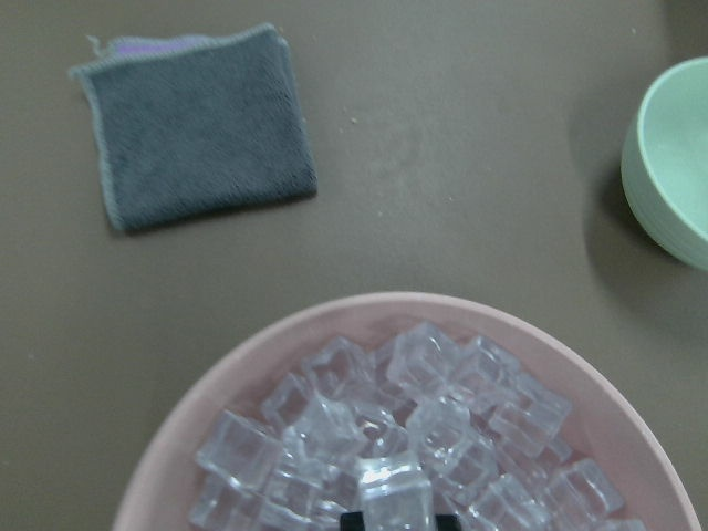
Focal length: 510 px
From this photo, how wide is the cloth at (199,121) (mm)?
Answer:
It measures about 127 mm.
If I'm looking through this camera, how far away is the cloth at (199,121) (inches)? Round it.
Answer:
I'd say 13 in.
